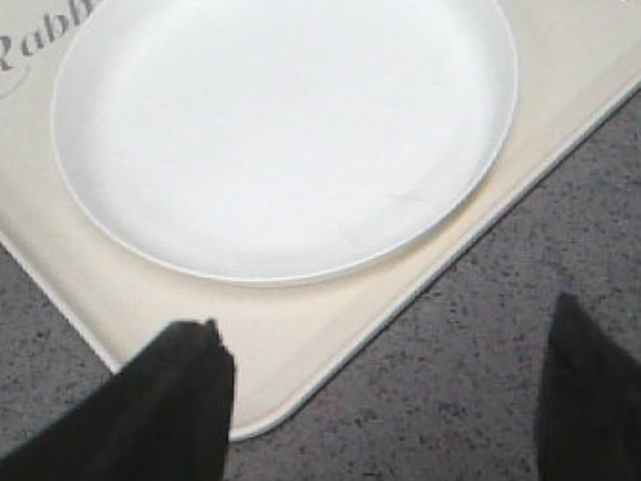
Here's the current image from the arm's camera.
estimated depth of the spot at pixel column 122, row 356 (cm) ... 33.2
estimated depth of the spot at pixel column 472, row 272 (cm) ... 33.4
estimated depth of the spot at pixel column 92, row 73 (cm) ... 39.0
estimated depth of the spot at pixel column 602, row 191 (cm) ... 34.3
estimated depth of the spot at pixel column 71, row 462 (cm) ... 8.6
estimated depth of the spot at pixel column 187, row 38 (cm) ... 40.5
